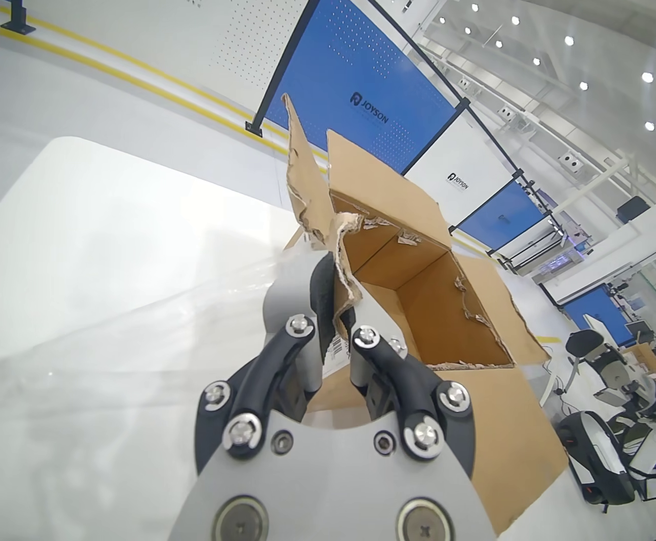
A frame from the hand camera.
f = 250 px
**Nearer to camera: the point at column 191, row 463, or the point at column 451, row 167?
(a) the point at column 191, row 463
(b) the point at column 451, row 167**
(a)

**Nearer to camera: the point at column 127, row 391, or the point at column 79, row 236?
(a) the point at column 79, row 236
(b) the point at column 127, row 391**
(b)

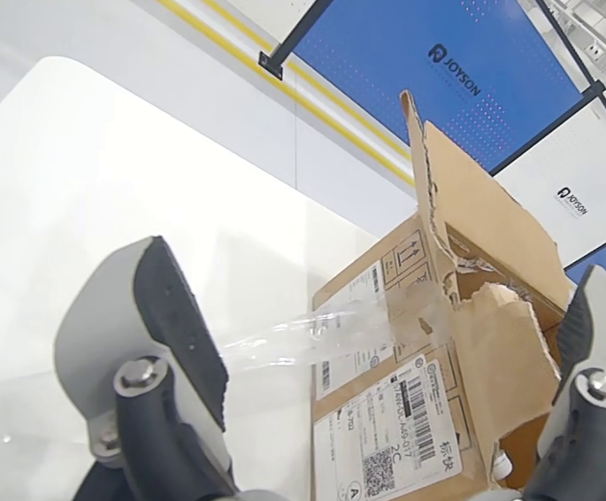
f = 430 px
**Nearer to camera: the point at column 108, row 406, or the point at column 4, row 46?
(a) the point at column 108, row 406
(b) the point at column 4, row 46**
(a)

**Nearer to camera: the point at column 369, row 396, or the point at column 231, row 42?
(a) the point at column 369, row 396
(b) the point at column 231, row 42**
(a)

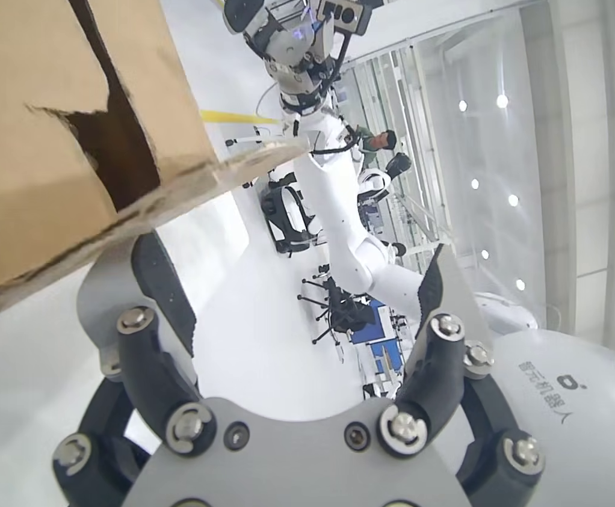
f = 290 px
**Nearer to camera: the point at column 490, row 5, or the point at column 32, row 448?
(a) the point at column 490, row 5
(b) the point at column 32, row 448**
(b)

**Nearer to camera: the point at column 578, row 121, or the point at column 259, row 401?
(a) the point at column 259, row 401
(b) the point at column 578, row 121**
(a)

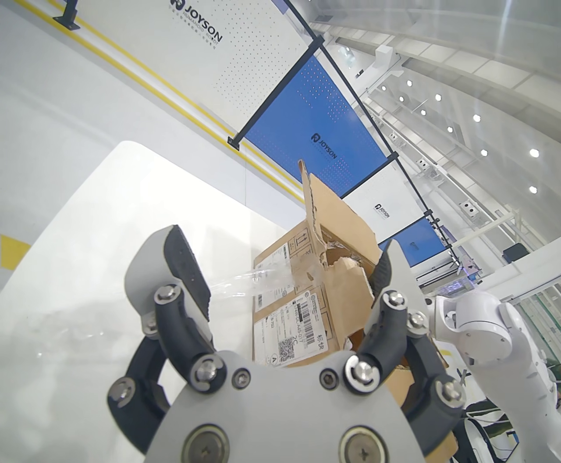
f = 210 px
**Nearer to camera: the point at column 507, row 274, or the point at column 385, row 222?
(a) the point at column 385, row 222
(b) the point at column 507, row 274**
(a)

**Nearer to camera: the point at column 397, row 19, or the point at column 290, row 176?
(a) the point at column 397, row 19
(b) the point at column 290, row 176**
(b)

